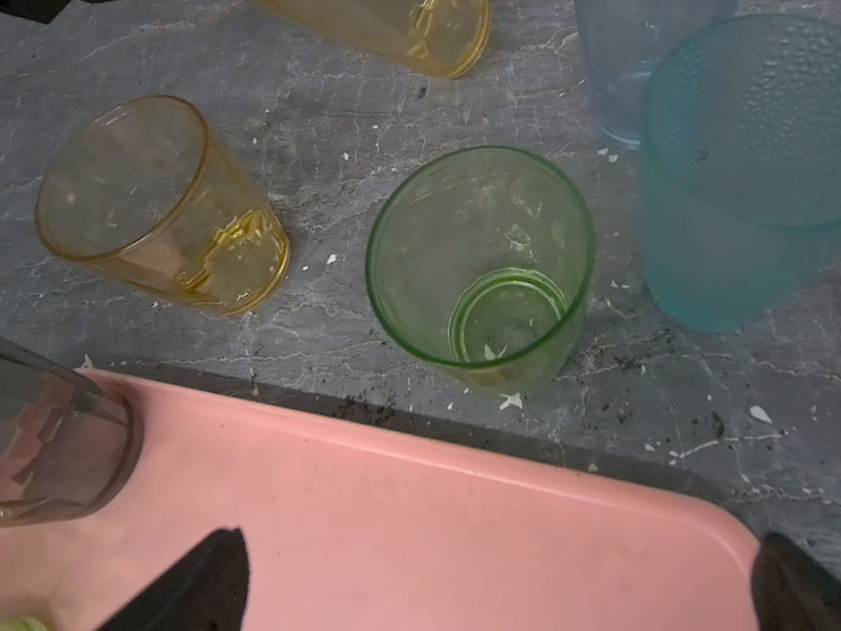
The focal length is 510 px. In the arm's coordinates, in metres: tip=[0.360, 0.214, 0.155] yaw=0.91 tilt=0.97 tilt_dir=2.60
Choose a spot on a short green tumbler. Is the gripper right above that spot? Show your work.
Short green tumbler: pixel (502, 327)
Where the gripper would land: (549, 554)
Gap right in the image ≈ -0.019 m
Gap up in the image ≈ 0.096 m
Image right, in the arm's axes = (cos(yaw), sin(yaw)) = (cos(0.91), sin(0.91)) = (0.614, 0.790)
Image up, in the arm's axes = (-sin(yaw), cos(yaw)) = (-0.790, 0.614)
Move = gap right × image right + gap up × image up = -0.019 × (0.614, 0.790) + 0.096 × (-0.790, 0.614) = (-0.088, 0.044) m
Goal = tip + move = (0.360, 0.214) + (-0.088, 0.044) = (0.272, 0.258) m
Distance to move = √((-0.088)² + 0.044²) = 0.098 m
Lined up (within 0.02 m)? 0.098 ≥ 0.02, so no
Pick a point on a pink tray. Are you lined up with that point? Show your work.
Pink tray: pixel (466, 583)
Where the gripper would land: (549, 554)
Gap right in the image ≈ -0.035 m
Gap up in the image ≈ -0.010 m
Image right, in the arm's axes = (cos(yaw), sin(yaw)) = (cos(0.91), sin(0.91)) = (0.614, 0.790)
Image up, in the arm's axes = (-sin(yaw), cos(yaw)) = (-0.790, 0.614)
Move = gap right × image right + gap up × image up = -0.035 × (0.614, 0.790) + (-0.010) × (-0.790, 0.614) = (-0.014, -0.034) m
Goal = tip + move = (0.360, 0.214) + (-0.014, -0.034) = (0.346, 0.180) m
Distance to move = √((-0.014)² + (-0.034)²) = 0.037 m
Lined up (within 0.02 m)? 0.037 ≥ 0.02, so no
